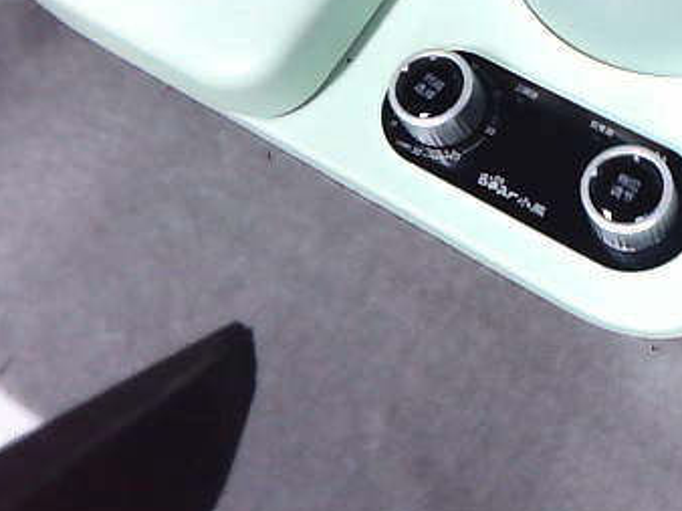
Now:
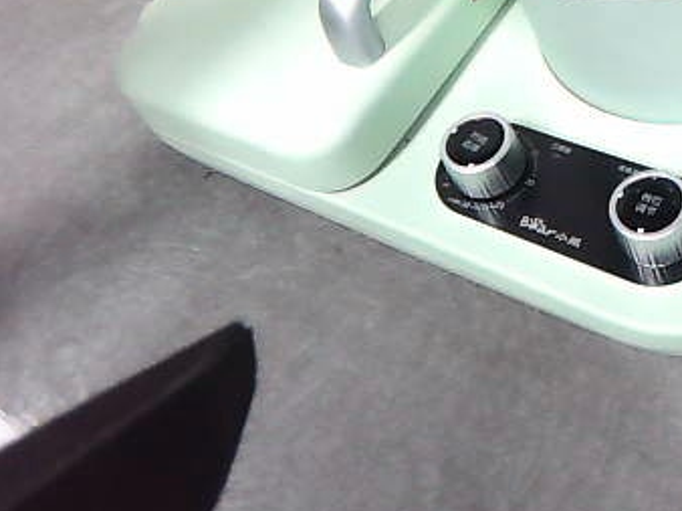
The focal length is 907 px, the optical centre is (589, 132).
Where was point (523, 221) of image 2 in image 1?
[482, 178]
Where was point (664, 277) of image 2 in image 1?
[636, 261]
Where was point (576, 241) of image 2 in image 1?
[540, 209]
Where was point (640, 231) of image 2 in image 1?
[614, 218]
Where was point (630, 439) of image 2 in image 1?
[584, 400]
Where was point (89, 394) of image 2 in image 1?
out of view
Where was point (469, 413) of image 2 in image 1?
[415, 357]
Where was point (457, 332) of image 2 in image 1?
[402, 265]
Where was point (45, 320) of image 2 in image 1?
out of view
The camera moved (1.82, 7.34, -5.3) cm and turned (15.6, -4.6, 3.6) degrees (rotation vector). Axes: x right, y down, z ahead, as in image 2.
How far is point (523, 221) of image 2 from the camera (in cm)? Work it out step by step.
In image 1: (482, 178)
Lens distortion: small
Corrected for the turn = (482, 178) rotated by (-15.6, 4.6, -3.6) degrees = (563, 439)
Disparity in y = 439 − 221 = 218 px
Pixels from centre = 439 − 132 = 307 px
Depth = (focal length × move down − pixels from centre × move ahead) ÷ disparity = (907 × 7.34 − 307 × (-5.3)) ÷ 218 = (6657.38 − (-1627.1)) ÷ 218 = 8284.48 ÷ 218 = 38.0 cm
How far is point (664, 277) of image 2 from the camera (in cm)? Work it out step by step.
In image 1: (636, 261)
Lens distortion: small
Corrected for the turn = (636, 261) rotated by (-15.6, 4.6, -3.6) degrees = (734, 526)
Disparity in y = 526 − 277 = 249 px
Pixels from centre = 526 − 132 = 394 px
Depth = (focal length × move down − pixels from centre × move ahead) ÷ disparity = (907 × 7.34 − 394 × (-5.3)) ÷ 249 = (6657.38 − (-2088.2)) ÷ 249 = 8745.58 ÷ 249 = 35.1 cm
